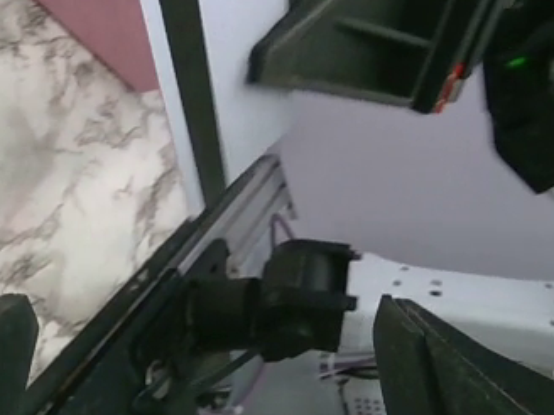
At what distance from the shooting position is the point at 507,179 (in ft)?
2.527

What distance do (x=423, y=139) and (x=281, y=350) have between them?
0.365 metres

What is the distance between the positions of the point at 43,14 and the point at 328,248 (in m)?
0.278

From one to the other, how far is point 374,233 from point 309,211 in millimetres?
86

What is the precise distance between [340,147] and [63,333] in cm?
46.5

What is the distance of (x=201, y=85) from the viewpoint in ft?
0.598

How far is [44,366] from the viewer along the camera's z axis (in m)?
0.407

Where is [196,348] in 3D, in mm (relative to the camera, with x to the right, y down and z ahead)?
(-69, 121, 560)

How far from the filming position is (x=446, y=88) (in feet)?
0.829

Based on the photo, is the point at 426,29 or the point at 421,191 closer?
the point at 426,29

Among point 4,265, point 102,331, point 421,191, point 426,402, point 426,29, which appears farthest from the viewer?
point 421,191

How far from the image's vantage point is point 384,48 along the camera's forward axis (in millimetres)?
245

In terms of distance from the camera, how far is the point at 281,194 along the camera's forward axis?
84.9cm

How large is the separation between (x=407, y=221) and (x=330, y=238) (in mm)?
102

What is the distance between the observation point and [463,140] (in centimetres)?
76.7

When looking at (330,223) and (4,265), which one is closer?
(4,265)

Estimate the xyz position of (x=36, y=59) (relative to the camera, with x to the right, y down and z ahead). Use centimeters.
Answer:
(-16.3, -10.0, 44.2)

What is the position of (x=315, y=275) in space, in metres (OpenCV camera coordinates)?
(0.029, 0.053, 0.517)

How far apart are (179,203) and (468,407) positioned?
0.522m

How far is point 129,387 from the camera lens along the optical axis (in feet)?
1.603

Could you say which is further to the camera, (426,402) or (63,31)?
(63,31)

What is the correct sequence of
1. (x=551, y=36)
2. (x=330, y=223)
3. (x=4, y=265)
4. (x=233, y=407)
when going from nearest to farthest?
(x=551, y=36)
(x=4, y=265)
(x=233, y=407)
(x=330, y=223)

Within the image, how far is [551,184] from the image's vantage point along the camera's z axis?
0.368 meters
